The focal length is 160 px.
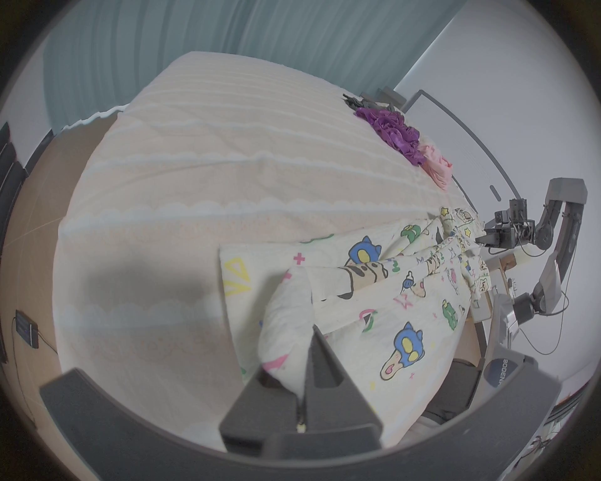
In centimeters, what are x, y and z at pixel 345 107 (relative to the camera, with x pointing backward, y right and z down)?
(-50.9, 17.7, -51.4)

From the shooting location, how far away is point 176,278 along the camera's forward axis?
0.09 m

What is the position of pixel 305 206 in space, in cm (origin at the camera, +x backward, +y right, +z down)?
(-16.3, 0.6, -3.4)

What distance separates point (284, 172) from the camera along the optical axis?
17.7cm

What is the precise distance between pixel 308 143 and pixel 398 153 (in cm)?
43.4

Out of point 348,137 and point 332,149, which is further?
point 348,137

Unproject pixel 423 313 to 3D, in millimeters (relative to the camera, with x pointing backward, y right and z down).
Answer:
(-145, 140, 83)

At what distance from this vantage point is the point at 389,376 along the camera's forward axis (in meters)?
0.10

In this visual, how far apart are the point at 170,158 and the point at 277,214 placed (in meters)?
0.13

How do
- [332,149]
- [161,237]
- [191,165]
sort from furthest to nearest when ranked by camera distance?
1. [332,149]
2. [191,165]
3. [161,237]

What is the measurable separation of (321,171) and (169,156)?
183 millimetres

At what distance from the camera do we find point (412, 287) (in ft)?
0.55

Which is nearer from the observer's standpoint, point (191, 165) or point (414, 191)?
point (191, 165)

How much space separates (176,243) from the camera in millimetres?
99

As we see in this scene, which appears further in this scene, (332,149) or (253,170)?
(332,149)

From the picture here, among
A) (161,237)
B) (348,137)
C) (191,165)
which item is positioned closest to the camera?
(161,237)

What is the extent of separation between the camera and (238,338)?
90 mm

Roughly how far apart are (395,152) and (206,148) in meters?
0.57

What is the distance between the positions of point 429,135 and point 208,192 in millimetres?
1981

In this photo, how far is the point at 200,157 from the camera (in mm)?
144

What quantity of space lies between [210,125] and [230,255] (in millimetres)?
194

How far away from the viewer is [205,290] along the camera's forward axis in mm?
94

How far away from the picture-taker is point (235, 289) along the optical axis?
0.336ft
